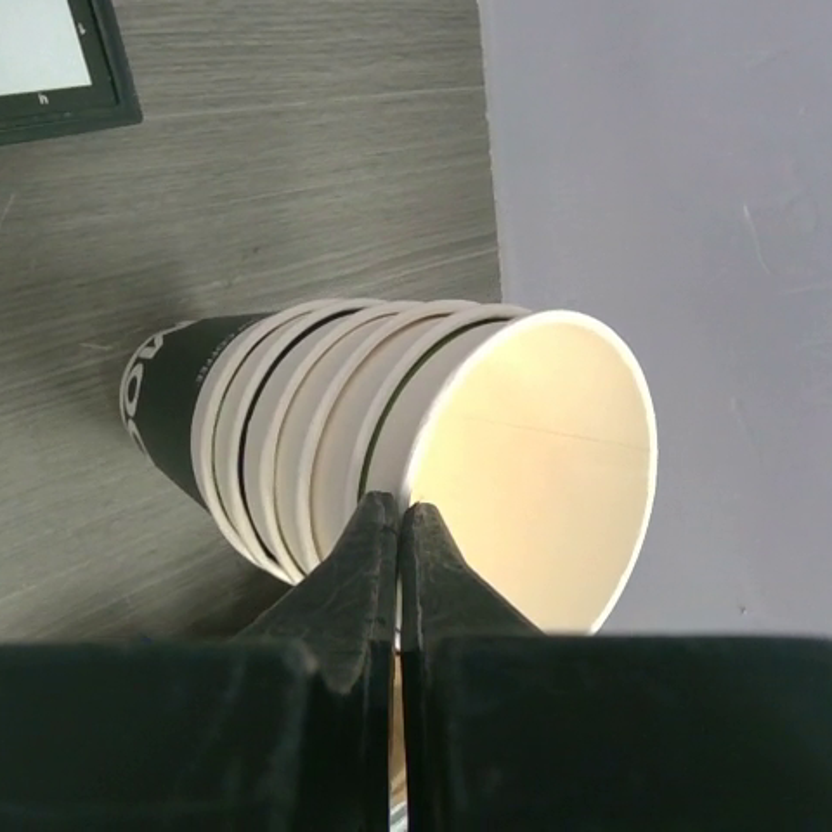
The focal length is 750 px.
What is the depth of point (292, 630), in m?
0.083
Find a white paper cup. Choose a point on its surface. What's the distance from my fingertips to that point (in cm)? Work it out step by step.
Where the fingertips would meet: at (400, 516), depth ≈ 14.9 cm
White paper cup: at (325, 503), depth ≈ 16.9 cm
Forward = object depth − fingertip depth = 16.9 − 14.9 = 2.0 cm
Right of the fingertips ≈ -1.7 cm
Down from the fingertips ≈ 0.0 cm
Distance = √(forward² + right² + down²) = √(2.0² + (-1.7)² + 0.0²) = 2.6 cm
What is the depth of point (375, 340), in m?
0.178
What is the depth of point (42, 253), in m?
0.288
